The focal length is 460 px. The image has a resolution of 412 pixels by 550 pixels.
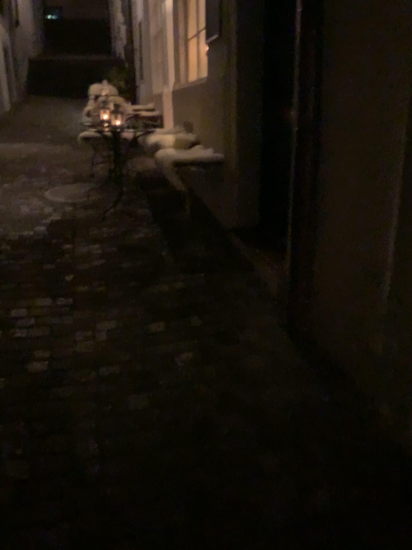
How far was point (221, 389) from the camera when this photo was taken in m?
1.96

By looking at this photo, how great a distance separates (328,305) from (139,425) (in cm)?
96

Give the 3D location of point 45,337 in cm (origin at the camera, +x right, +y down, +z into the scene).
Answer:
(-81, 35, 234)

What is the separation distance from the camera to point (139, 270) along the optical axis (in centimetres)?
307

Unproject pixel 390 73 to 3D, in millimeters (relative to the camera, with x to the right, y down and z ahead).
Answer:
(592, -624, 1476)

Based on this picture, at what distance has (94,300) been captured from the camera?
2.71 metres

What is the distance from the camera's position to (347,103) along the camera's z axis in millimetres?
1735

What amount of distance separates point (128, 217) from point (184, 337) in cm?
204

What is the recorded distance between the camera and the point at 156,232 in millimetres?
3711

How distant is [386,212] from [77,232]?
279 cm

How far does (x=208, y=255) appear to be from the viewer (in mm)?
3215

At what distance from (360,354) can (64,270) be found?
6.65 feet

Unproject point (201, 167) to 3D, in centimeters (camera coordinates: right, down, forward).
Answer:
(-3, -86, 393)

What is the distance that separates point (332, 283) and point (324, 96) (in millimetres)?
780

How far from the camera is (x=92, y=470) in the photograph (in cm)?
159

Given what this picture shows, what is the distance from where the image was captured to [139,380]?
2031 mm

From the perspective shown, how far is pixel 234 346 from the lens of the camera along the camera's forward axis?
7.34 ft
